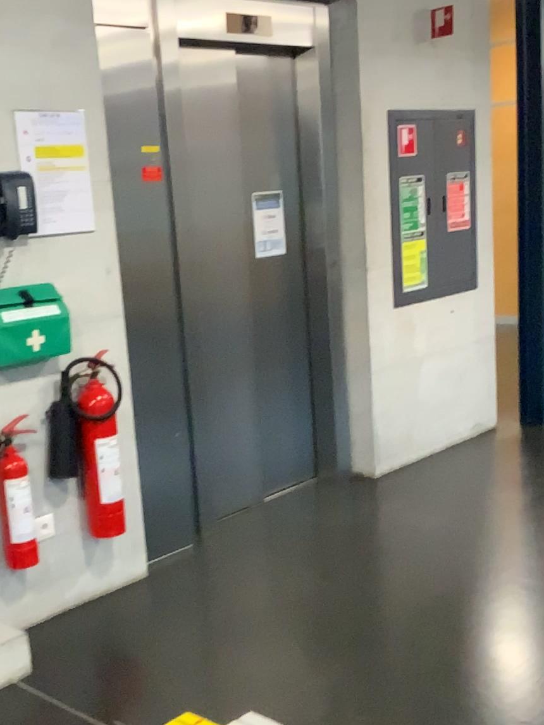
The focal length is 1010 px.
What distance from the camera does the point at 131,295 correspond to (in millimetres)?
3874

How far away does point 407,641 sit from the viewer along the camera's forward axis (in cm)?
327

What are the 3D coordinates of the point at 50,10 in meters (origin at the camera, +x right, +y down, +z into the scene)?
(-0.76, -1.21, 3.48)

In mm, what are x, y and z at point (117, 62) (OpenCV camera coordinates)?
(-583, -1130, 3818)

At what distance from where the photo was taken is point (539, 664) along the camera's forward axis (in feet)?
10.0

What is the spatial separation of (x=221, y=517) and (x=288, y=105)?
1.98m

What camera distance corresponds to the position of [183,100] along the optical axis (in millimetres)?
4244

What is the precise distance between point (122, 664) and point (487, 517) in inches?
72.6

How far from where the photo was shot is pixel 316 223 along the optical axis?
5.01 metres

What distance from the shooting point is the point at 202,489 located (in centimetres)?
455

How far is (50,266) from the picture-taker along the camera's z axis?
355 centimetres

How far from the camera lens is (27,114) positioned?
344cm

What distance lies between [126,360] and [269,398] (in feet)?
4.08

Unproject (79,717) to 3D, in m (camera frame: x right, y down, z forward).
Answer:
(-0.56, 1.03, 2.88)

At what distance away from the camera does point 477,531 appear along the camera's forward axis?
13.8 feet
